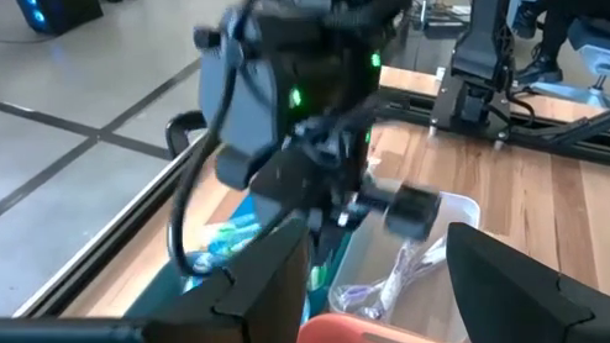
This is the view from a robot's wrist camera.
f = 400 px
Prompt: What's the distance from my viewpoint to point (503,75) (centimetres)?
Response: Around 56.4 cm.

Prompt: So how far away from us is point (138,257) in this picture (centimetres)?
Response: Maybe 48.7 cm.

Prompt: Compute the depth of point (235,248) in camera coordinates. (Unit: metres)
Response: Approximately 0.405 m.

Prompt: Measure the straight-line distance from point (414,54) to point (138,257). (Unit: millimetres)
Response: About 2417 mm apart.

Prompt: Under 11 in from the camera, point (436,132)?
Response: no

